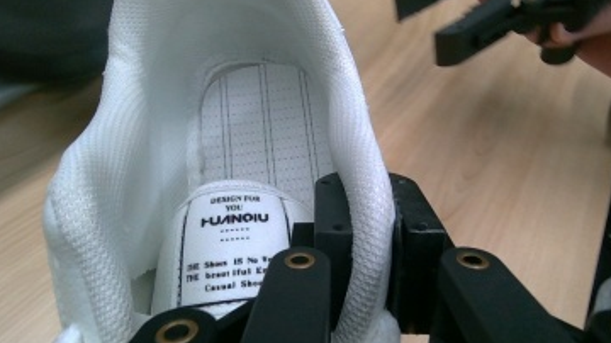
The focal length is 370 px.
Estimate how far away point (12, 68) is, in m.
0.18
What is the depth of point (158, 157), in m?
0.14
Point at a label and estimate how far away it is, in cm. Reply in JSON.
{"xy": [235, 236], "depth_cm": 11.6}
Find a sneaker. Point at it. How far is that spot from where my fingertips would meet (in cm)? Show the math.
Where the fingertips would meet: pixel (358, 205), depth ~ 11.2 cm
Sneaker: pixel (231, 119), depth ~ 16.8 cm
Forward = object depth - fingertip depth = 16.8 - 11.2 = 5.6 cm
Right of the fingertips ~ -5.3 cm
Down from the fingertips ~ -3.8 cm
Distance = sqrt(forward**2 + right**2 + down**2) = sqrt(5.6**2 + (-5.3)**2 + (-3.8)**2) = 8.6 cm
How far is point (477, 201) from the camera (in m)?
0.28
